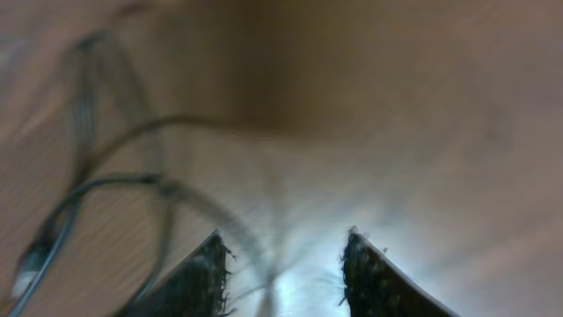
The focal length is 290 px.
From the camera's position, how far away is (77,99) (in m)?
0.171

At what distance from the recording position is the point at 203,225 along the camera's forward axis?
0.577 ft

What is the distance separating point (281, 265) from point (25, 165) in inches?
6.79

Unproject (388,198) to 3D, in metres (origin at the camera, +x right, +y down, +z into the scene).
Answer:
(0.065, 0.024, 0.168)

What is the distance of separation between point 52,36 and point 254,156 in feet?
0.459

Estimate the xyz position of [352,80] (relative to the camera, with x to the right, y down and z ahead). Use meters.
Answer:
(0.042, -0.043, 0.162)

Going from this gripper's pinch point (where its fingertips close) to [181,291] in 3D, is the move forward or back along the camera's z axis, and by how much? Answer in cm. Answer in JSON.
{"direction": "back", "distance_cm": 2.8}

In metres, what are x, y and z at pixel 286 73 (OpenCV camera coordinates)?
(0.004, -0.048, 0.163)

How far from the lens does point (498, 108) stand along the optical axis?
0.159 m

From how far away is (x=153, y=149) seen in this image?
17.2cm

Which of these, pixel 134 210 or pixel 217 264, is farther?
pixel 134 210

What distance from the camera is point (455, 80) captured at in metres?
0.159

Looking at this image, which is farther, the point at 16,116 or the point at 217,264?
the point at 16,116

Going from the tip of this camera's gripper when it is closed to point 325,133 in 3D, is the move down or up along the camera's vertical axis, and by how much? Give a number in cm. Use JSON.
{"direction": "up", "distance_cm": 4.9}

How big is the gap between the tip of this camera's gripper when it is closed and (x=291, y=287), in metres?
0.094

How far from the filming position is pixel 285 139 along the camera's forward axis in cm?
16.7

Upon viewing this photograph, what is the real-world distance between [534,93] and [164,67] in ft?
0.690

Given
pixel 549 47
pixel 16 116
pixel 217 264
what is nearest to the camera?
pixel 217 264

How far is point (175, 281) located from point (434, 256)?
159mm

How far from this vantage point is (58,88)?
0.171 meters

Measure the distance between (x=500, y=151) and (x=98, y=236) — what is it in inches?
9.77

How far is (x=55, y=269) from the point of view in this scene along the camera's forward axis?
184 mm

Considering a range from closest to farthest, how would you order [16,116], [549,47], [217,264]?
[217,264] < [549,47] < [16,116]

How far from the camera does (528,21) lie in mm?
154

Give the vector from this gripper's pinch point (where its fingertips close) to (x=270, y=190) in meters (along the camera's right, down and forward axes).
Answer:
(-0.005, -0.015, 0.076)

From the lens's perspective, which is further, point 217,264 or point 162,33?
point 162,33
